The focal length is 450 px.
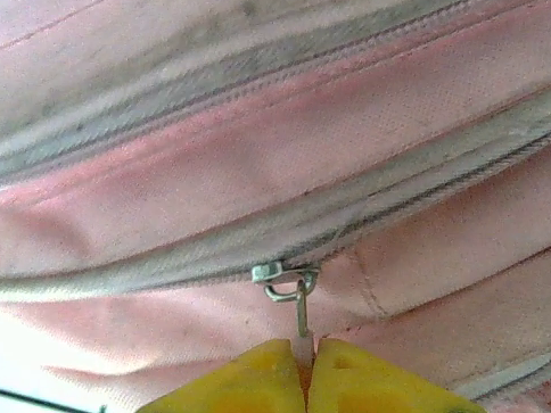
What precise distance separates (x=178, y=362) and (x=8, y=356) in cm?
15.7

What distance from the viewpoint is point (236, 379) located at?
0.247 ft

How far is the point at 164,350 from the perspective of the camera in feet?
0.50

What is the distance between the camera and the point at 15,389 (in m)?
0.25

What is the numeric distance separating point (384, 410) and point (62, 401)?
22.2 cm

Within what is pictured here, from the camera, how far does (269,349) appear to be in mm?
86

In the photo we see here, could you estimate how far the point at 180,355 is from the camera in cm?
14.9

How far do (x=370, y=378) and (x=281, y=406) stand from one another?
0.02 metres

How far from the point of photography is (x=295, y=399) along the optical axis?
68mm

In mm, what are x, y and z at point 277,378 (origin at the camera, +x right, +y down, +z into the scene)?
(0, 29, 75)

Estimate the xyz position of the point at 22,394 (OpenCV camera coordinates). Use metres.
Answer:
(-0.137, 0.102, 0.248)

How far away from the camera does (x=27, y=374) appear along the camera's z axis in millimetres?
246

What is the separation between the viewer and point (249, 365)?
8.0cm

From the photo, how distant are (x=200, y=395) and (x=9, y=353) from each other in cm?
23.0

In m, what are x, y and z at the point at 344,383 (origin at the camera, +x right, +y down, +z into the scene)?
(0.011, 0.029, 0.072)

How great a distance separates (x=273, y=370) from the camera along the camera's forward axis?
0.08 m
